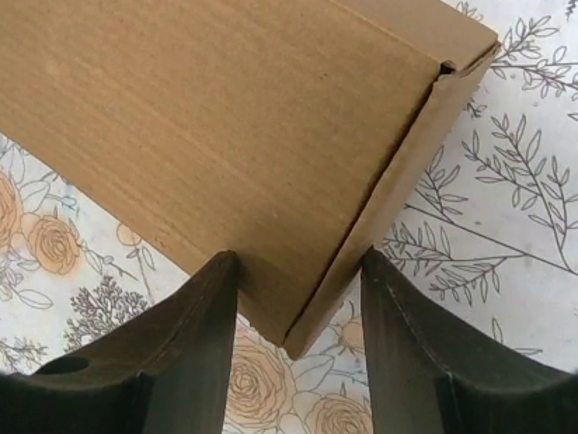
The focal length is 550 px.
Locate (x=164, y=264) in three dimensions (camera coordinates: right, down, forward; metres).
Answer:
(-0.051, 0.019, 0.228)

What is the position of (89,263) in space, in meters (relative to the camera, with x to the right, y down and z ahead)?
(-0.087, 0.020, 0.243)

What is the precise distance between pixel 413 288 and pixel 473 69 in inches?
1.97

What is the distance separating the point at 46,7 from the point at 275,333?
10.8 centimetres

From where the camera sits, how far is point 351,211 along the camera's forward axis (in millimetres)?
125

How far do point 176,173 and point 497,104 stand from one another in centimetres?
10.0

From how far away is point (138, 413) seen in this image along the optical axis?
0.203 feet

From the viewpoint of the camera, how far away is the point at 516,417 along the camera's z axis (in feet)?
0.148

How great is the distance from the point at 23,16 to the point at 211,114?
6.6cm

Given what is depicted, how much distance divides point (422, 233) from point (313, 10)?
0.096 meters

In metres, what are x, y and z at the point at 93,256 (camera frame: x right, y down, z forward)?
(-0.085, 0.017, 0.241)

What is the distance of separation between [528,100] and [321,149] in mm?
80

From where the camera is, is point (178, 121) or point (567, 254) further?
point (567, 254)

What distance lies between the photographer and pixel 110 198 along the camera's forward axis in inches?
6.40

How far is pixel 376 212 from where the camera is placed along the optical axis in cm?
12.6

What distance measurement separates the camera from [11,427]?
0.140ft

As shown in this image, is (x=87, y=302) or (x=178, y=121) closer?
(x=178, y=121)

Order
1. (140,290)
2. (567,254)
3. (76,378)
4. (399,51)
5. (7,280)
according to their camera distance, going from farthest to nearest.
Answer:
(7,280) → (140,290) → (567,254) → (399,51) → (76,378)

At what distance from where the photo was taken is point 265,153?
5.16 inches

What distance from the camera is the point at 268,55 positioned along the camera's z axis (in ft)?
0.399

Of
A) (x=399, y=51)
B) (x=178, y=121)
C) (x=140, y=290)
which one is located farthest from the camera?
(x=140, y=290)

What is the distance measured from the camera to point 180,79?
13.5cm

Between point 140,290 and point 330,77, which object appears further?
point 140,290
